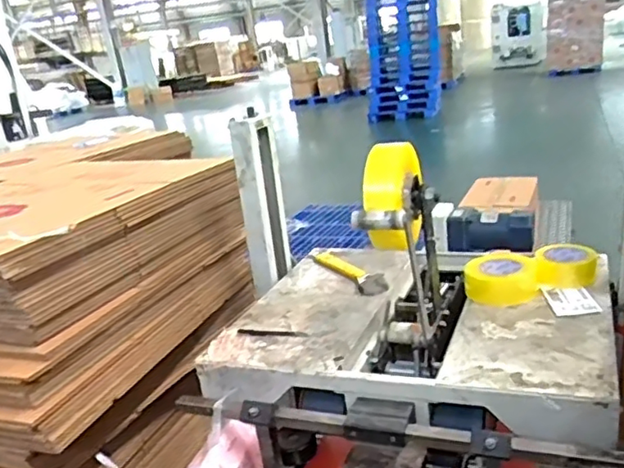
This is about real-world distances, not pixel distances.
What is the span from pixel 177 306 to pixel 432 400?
2.040 feet

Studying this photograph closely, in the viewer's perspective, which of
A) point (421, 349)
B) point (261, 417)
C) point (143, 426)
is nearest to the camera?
point (261, 417)

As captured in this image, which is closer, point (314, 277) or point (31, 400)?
point (31, 400)

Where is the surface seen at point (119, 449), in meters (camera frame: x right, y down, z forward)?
(-0.382, 0.432, 1.224)

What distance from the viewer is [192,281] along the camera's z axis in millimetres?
1342

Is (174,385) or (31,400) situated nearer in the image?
(31,400)

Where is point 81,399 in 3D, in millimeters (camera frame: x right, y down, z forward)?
(-384, 278, 1032)

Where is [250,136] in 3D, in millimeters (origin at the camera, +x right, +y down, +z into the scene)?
(-127, -203, 1276)

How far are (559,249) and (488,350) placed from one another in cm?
38.0

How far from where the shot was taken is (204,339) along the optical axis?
1.389 m

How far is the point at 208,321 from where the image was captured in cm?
140.1

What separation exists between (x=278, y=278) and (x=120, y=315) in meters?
0.363

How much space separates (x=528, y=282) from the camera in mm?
1130

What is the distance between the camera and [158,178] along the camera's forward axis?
1327 millimetres

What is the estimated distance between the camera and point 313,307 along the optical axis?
118.5 centimetres

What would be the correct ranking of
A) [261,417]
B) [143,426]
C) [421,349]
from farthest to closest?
[143,426] → [421,349] → [261,417]

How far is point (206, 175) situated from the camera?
1.388m

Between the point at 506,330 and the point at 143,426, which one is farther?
the point at 143,426

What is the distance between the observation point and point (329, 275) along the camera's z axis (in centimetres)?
134.9

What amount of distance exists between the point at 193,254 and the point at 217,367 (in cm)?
37.4

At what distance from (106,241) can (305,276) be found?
43.8cm

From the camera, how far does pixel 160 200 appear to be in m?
1.273

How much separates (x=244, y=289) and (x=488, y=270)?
1.992ft
